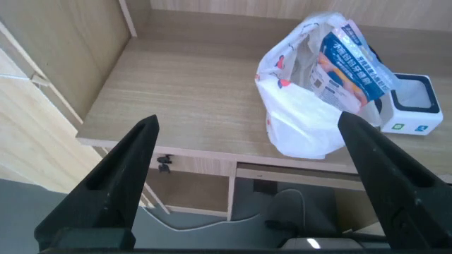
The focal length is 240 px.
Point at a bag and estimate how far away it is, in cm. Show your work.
Location: (322, 75)
Edge pixels: (267, 129), (370, 50)
Size in pixels = √((370 - 267)² + (129 - 50)²) = 130 px
Real size ≈ 21.4 cm
Depth = focal length · real size / size in pixels = 240 · 21.4 / 130 = 39.5 cm
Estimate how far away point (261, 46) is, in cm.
62.3
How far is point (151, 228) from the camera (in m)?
1.035
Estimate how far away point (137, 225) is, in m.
1.052
